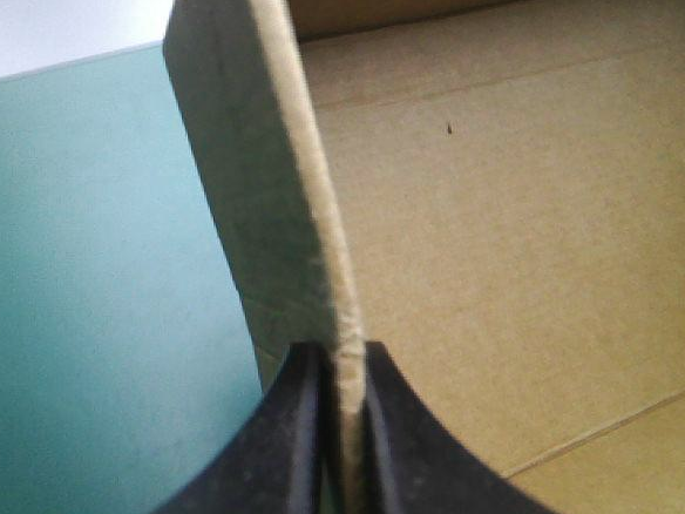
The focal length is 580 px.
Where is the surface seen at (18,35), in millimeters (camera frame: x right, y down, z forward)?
(-273, -187, 484)

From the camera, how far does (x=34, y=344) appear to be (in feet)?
1.17

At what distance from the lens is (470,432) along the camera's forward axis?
20.9 centimetres

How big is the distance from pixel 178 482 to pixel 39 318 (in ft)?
0.44

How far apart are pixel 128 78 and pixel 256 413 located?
0.45 meters

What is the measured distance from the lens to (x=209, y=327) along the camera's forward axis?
0.38 meters

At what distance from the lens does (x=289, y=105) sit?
9.2 centimetres

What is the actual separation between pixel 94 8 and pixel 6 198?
0.21m

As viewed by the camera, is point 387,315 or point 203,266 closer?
point 387,315

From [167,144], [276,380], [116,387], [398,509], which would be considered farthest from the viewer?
[167,144]

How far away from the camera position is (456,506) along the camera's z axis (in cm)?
6.5

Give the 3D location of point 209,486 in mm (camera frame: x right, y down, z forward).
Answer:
(-16, 27, 71)

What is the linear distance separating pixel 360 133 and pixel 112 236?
266 millimetres

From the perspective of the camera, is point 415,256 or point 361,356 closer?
point 361,356

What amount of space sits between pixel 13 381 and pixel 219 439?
0.12 meters

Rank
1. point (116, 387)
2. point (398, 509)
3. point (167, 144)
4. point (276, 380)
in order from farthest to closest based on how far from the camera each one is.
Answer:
point (167, 144) > point (116, 387) > point (276, 380) > point (398, 509)

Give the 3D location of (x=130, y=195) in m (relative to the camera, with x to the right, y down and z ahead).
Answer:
(-0.153, -0.045, 0.419)

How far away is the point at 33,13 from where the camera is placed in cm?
49.9

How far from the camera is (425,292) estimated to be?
20.2 centimetres

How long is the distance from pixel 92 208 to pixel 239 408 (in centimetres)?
17.6

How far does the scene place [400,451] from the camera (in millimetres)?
79

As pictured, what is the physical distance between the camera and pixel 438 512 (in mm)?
64

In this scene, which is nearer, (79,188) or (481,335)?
(481,335)
